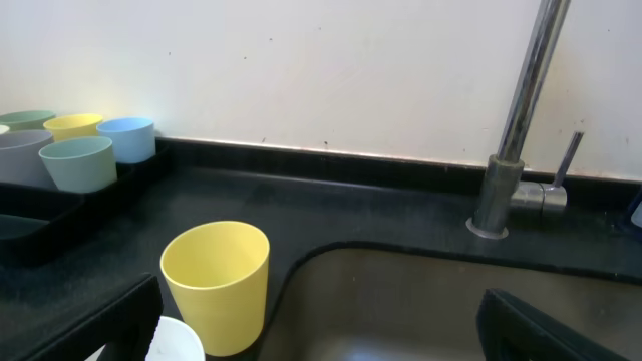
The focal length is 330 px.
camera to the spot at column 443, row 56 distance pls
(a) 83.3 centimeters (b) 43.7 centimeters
b
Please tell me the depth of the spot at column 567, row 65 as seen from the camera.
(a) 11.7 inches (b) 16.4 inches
b
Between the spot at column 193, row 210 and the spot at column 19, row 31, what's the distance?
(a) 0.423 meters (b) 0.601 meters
a
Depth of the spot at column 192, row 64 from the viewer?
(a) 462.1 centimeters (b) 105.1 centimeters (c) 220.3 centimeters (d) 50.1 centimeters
d
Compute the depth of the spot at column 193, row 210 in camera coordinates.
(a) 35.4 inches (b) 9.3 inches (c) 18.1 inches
c
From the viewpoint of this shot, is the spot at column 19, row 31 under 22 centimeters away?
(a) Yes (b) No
b
